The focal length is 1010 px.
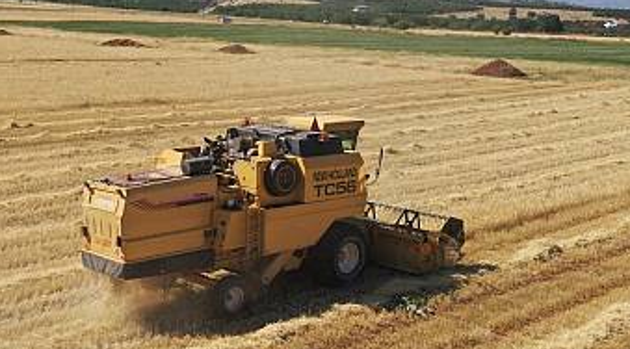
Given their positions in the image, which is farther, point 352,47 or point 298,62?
point 352,47

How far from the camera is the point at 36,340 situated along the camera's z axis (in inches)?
421

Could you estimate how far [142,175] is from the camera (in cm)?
1093

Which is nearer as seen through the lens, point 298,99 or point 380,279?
point 380,279

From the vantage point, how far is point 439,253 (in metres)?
13.5

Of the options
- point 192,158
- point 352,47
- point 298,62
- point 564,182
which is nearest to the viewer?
point 192,158

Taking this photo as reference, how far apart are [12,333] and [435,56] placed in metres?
53.6

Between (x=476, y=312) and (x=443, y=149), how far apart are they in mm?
13155

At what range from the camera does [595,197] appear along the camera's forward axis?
19253 millimetres

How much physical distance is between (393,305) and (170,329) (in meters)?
2.77

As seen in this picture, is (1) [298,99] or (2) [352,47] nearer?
(1) [298,99]

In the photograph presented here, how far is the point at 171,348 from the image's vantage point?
34.5 feet

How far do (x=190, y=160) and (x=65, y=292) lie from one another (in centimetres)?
277

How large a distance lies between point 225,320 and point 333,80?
32.0 metres

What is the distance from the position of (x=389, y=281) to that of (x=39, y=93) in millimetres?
22969

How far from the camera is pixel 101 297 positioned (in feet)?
39.6

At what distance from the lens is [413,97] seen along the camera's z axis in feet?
122

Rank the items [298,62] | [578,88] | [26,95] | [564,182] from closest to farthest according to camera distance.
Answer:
[564,182] < [26,95] < [578,88] < [298,62]

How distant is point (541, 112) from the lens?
33283mm

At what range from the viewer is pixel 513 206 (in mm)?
18135

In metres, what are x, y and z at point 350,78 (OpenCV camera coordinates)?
(1.53, -4.14, 44.06)

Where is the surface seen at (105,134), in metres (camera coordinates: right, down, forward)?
(-5.34, -1.01, 25.64)

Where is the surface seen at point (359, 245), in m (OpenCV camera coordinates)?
(0.57, 0.92, 12.95)
